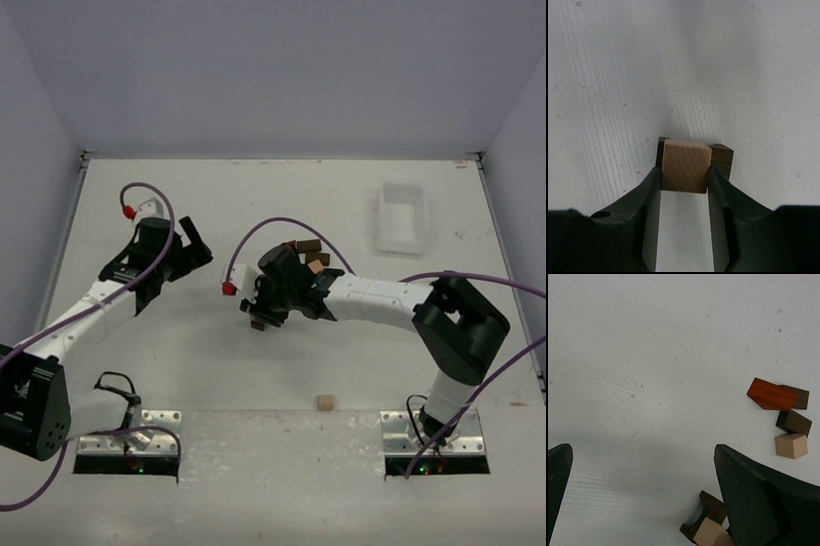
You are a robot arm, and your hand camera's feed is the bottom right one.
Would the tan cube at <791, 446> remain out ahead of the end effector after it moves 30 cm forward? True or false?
false
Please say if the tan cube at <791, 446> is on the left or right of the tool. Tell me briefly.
The tan cube at <791, 446> lies to the gripper's right.
